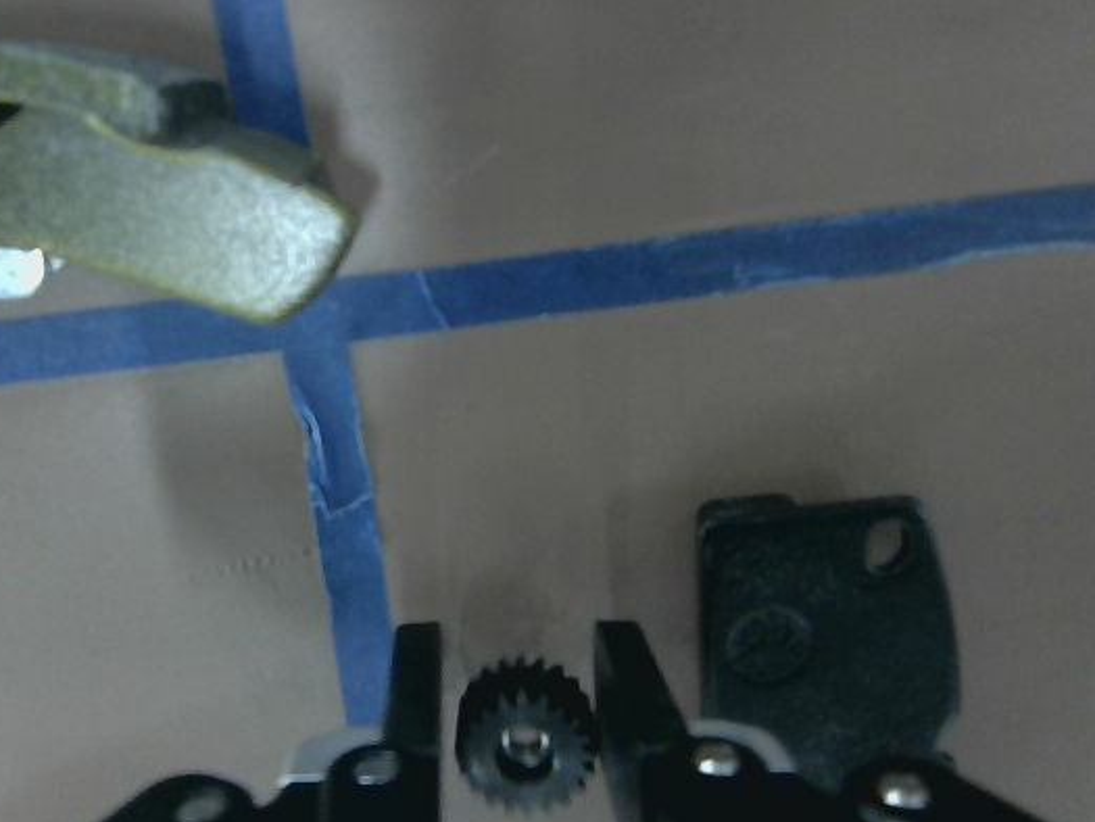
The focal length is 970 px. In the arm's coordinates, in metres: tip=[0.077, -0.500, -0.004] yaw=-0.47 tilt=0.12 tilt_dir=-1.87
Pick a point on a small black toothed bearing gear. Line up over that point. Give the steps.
Small black toothed bearing gear: pixel (524, 745)
Going straight down, the gripper lands at: (516, 682)
Error right in the picture ≈ 0.000 m
Error up in the picture ≈ -0.003 m
Picture right, in the arm's axes = (cos(yaw), sin(yaw)) = (cos(-0.47), sin(-0.47)) = (0.892, -0.453)
Picture up, in the arm's axes = (-sin(yaw), cos(yaw)) = (0.453, 0.892)
Move = error right × picture right + error up × picture up = 0.000 × (0.892, -0.453) + (-0.003) × (0.453, 0.892) = (-0.001, -0.003) m
Goal = tip + move = (0.077, -0.500) + (-0.001, -0.003) = (0.076, -0.503) m
Distance to move = √((-0.001)² + (-0.003)²) = 0.003 m
Lined up before the move (within 0.02 m)? 0.003 < 0.02, so yes
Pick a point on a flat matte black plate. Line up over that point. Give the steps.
Flat matte black plate: pixel (829, 610)
Going straight down, the gripper lands at: (516, 682)
Error right in the picture ≈ 0.049 m
Error up in the picture ≈ 0.015 m
Picture right, in the arm's axes = (cos(yaw), sin(yaw)) = (cos(-0.47), sin(-0.47)) = (0.892, -0.453)
Picture up, in the arm's axes = (-sin(yaw), cos(yaw)) = (0.453, 0.892)
Move = error right × picture right + error up × picture up = 0.049 × (0.892, -0.453) + 0.015 × (0.453, 0.892) = (0.051, -0.009) m
Goal = tip + move = (0.077, -0.500) + (0.051, -0.009) = (0.128, -0.509) m
Distance to move = √(0.051² + (-0.009)²) = 0.052 m
Lined up before the move (within 0.02 m)? 0.052 ≥ 0.02, so no
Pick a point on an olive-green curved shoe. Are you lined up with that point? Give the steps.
Olive-green curved shoe: pixel (84, 218)
Going straight down, the gripper lands at: (516, 682)
Error right in the picture ≈ -0.056 m
Error up in the picture ≈ 0.079 m
Picture right, in the arm's axes = (cos(yaw), sin(yaw)) = (cos(-0.47), sin(-0.47)) = (0.892, -0.453)
Picture up, in the arm's axes = (-sin(yaw), cos(yaw)) = (0.453, 0.892)
Move = error right × picture right + error up × picture up = -0.056 × (0.892, -0.453) + 0.079 × (0.453, 0.892) = (-0.014, 0.096) m
Goal = tip + move = (0.077, -0.500) + (-0.014, 0.096) = (0.063, -0.404) m
Distance to move = √((-0.014)² + 0.096²) = 0.097 m
Lined up (within 0.02 m)? 0.097 ≥ 0.02, so no
